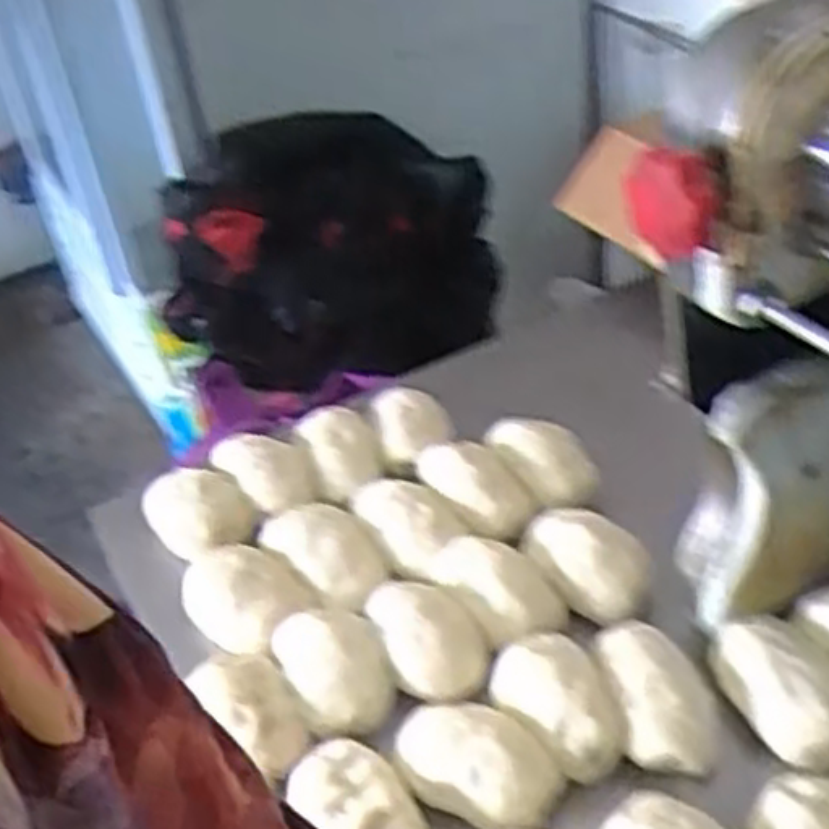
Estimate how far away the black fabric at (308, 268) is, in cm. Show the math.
Endpoints: (172, 251), (493, 251)
Real size ≈ 33.3 cm
Apparent size = 493 - 172 = 321 px
Focal length ≈ 1150 px
Distance = focal length · real size / apparent size = 1150 · 33.3 / 321 = 119.3 cm
